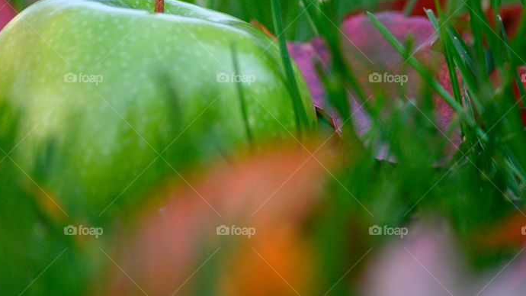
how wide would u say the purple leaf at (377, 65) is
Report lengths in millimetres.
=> 39 millimetres
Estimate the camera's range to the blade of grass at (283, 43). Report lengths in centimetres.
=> 26.8 centimetres
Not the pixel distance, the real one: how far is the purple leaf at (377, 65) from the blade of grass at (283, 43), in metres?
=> 0.038 metres
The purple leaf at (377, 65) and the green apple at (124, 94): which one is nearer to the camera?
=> the green apple
